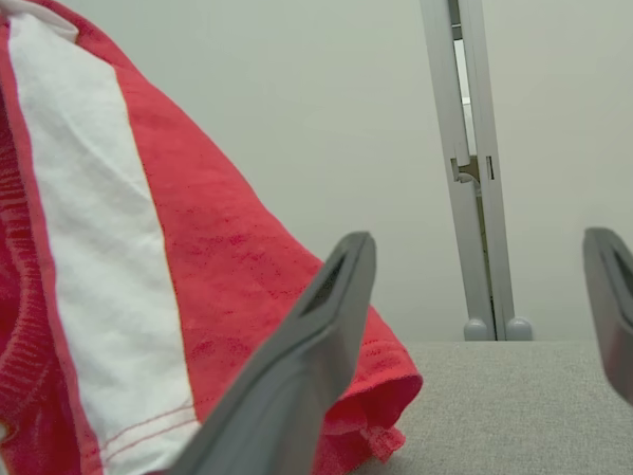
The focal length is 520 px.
Along the viewing direction, how far away is the point at (362,170) in inches?
32.2 inches
delta depth the point at (494,449) vs the point at (620,310) in inches?
11.0 inches
Distance to the point at (424,5) exceeds distance to the point at (542,413) by how much in inches?
12.5 inches
